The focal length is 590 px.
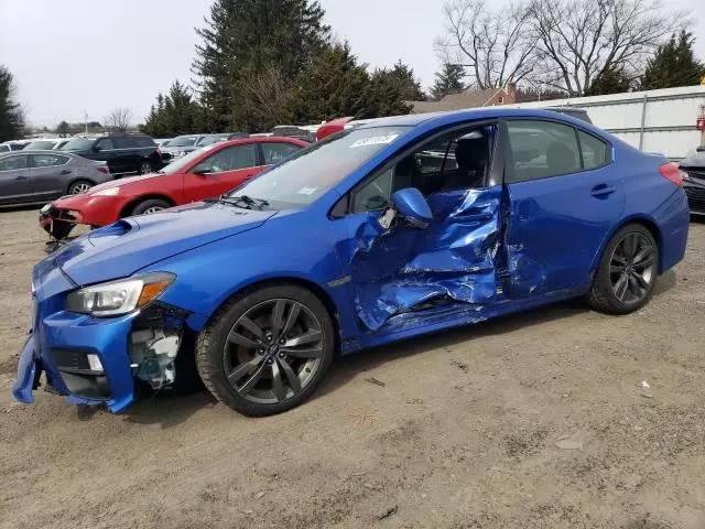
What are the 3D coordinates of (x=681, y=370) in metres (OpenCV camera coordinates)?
(2.05, 0.66, 3.69)

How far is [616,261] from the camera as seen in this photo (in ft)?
14.9

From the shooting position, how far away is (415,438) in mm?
3018

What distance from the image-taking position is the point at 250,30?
48625 millimetres

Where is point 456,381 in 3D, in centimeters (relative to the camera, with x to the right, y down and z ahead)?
(64, 72, 363)

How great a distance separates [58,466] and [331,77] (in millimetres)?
33672

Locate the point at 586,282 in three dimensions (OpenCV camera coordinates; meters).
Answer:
(1.76, 0.14, 4.45)

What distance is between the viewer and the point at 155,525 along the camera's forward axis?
2.46 meters

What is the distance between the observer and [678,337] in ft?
13.9

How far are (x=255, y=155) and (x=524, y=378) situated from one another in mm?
6356

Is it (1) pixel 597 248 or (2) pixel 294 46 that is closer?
(1) pixel 597 248

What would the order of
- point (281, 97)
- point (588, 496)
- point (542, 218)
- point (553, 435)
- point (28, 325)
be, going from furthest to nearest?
point (281, 97), point (28, 325), point (542, 218), point (553, 435), point (588, 496)

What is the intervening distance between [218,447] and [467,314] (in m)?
1.80

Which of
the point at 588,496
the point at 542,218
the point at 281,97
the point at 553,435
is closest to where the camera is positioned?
the point at 588,496

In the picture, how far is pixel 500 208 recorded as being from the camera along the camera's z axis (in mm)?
3939

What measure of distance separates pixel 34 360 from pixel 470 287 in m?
2.61

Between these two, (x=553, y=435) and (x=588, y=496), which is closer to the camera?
(x=588, y=496)

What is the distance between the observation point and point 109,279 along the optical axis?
9.68 feet

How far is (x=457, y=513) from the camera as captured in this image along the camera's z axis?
2.45m

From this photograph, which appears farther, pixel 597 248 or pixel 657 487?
pixel 597 248

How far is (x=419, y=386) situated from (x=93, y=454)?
1831 millimetres

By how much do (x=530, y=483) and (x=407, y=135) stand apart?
2202mm

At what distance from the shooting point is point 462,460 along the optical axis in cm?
281
